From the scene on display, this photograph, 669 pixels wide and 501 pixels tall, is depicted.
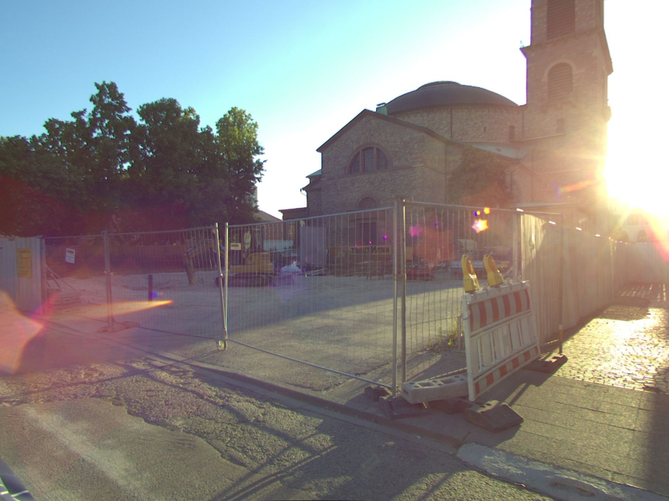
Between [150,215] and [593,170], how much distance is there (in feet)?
173

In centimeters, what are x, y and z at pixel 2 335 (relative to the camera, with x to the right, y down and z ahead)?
(-626, 156, 761)

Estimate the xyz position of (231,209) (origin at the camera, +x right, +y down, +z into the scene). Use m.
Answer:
(-15.10, -5.82, 60.60)

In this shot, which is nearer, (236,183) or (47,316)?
(47,316)

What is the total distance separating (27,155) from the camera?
2779 centimetres

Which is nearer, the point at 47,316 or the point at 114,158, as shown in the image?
the point at 47,316

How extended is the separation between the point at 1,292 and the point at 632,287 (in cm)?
2458

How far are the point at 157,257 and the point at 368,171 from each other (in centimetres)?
3003

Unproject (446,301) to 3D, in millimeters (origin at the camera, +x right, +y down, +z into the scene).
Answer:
(3159, 1414, 11985)

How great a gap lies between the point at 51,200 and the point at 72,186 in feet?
6.76

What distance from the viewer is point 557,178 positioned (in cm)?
5583

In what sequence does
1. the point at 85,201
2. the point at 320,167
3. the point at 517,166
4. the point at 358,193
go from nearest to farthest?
the point at 85,201, the point at 517,166, the point at 358,193, the point at 320,167

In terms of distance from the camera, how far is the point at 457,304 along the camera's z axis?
11.3 m

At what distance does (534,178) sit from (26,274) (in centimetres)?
5923

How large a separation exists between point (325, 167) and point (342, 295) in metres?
48.2

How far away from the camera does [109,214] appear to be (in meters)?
34.1

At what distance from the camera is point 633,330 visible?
26.7 ft

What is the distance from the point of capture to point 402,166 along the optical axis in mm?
52401

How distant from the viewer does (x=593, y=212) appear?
5356 centimetres

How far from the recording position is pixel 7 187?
24.8 meters

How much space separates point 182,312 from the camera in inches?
403

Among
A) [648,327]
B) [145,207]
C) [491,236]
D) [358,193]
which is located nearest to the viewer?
[648,327]

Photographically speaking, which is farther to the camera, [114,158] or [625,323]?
[114,158]
